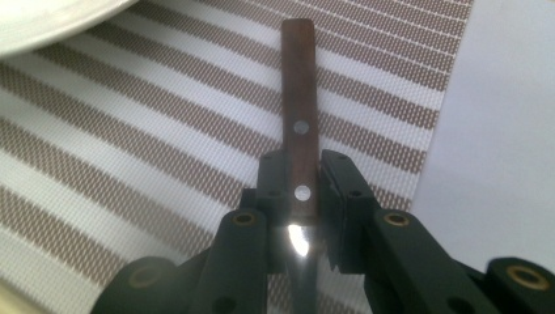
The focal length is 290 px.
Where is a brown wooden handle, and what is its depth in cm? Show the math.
Pixel: (297, 28)
Endpoints: (283, 119), (316, 118)
Apparent span = sqrt((316 - 283)^2 + (119 - 118)^2) = 33 px
True span ≈ 1.1 cm
Distance = focal length * true span / apparent span = 290 * 1.1 / 33 = 9.7 cm
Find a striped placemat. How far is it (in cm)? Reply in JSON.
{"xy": [142, 121], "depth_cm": 12.4}
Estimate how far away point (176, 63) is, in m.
0.14
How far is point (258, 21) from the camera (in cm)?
14.7
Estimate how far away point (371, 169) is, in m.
0.11
